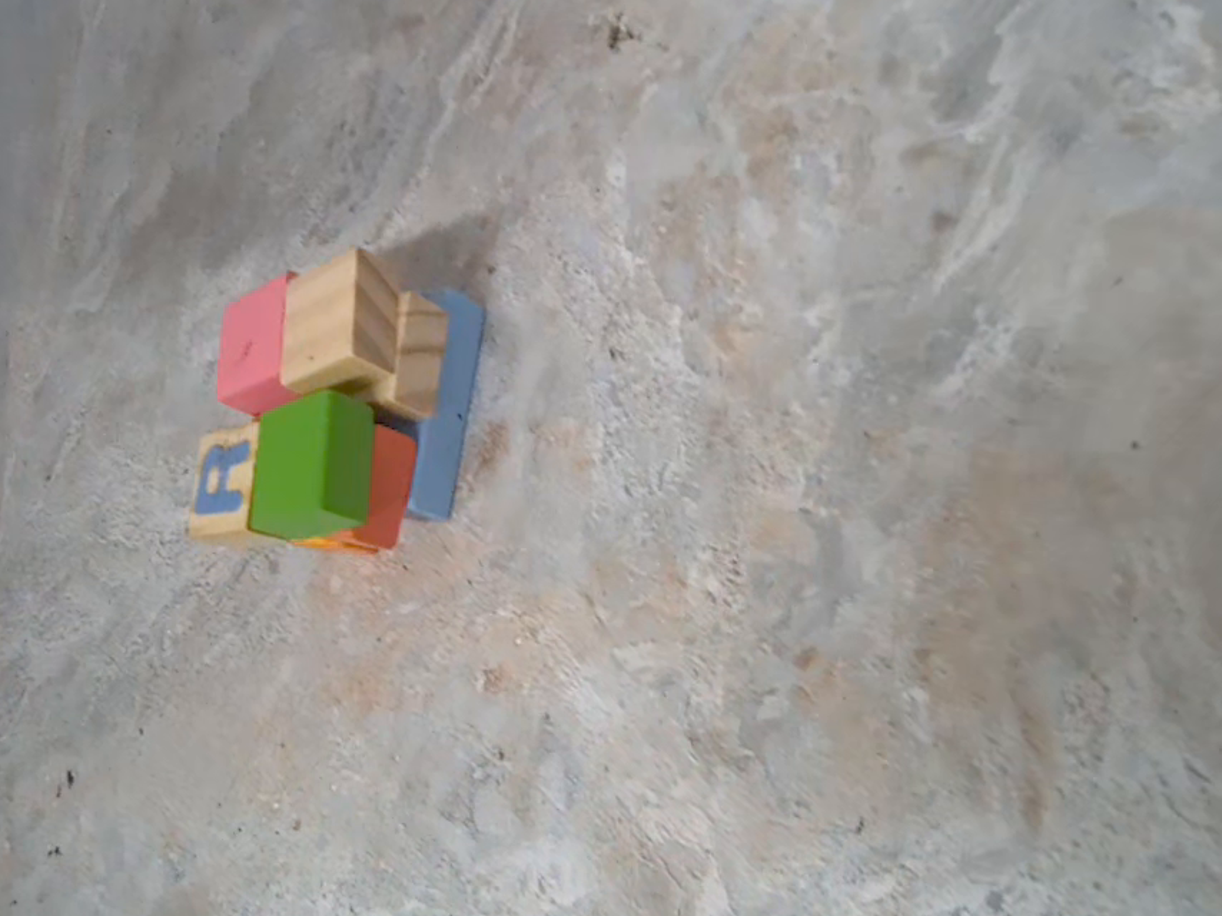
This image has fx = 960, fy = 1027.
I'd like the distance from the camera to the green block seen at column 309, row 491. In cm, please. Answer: 24.6cm
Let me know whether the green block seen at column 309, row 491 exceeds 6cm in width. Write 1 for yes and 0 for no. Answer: 0
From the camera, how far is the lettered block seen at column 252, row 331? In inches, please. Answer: 10.8in
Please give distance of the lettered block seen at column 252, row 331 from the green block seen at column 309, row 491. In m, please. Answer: 0.060m
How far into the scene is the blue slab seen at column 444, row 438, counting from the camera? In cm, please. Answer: 27.7cm
